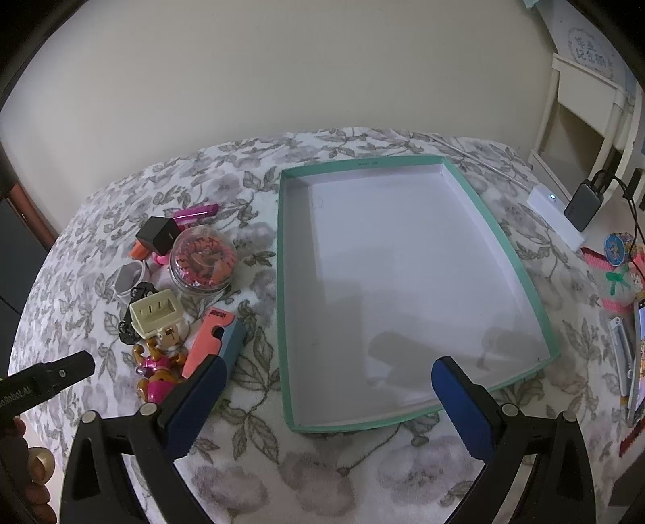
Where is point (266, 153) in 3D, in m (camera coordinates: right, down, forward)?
(-0.107, -0.229, 0.384)

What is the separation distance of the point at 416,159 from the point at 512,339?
0.255 m

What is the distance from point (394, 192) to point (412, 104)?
26.1 centimetres

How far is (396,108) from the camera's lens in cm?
38.2

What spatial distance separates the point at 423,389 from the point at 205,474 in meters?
0.194

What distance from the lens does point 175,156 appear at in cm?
48.4

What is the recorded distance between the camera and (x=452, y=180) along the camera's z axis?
0.930 ft

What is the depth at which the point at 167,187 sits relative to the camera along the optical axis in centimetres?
38.3

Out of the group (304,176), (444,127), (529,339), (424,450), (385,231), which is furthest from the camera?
(444,127)

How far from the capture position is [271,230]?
0.277 m

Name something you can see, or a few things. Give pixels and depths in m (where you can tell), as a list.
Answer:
- white shelf (585, 121)
- white box (556, 216)
- dark power bank (585, 202)
- jar (204, 258): 0.213 m
- empty teal-rimmed tray (504, 242): 0.207 m
- salmon case (208, 343): 0.188 m

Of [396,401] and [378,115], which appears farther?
[378,115]

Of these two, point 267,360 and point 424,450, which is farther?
point 267,360

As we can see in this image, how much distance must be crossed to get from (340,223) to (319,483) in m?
0.250

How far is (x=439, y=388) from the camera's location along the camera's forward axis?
3.76 inches

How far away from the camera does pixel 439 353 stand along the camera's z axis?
0.598ft

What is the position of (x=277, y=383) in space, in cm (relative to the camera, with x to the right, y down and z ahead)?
(-4.0, 8.0, 18.6)

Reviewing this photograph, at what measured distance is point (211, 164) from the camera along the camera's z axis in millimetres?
399
